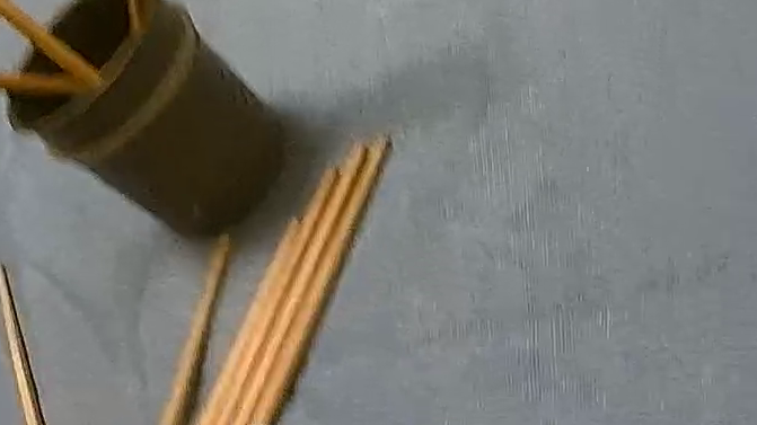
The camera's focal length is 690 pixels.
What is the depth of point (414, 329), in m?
0.243
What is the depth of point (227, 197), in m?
0.292
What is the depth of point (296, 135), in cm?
31.0
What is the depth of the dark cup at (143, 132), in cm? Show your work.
Actual span ≈ 6.8 cm
Endpoints: (110, 185), (202, 40)
Span in the image = √((202 - 110)² + (185 - 40)²) = 172 px
Depth = focal length × actual span / span in the image = 690 × 6.8 / 172 = 27.3 cm
